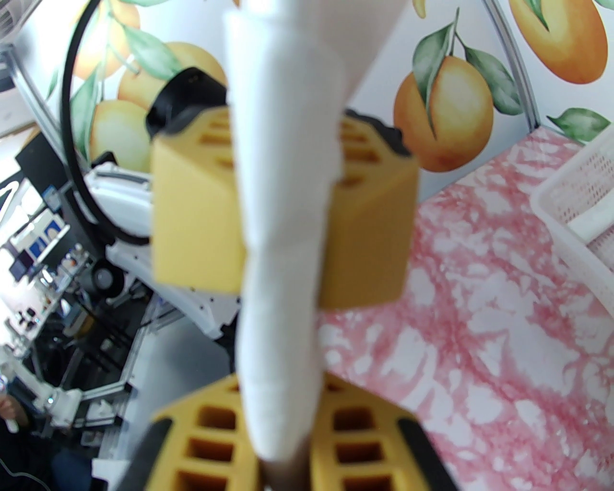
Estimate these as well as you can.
depth excess of the point at (61, 275) over the point at (405, 314) (cm)	266
distant one of the point at (549, 170), the point at (269, 387)	point at (549, 170)
camera range to the point at (76, 411) (cm)	68
Euclidean distance the point at (405, 314) to the point at (187, 344) (cm)	52
far object the point at (407, 74) vs the point at (187, 344)	point at (187, 344)
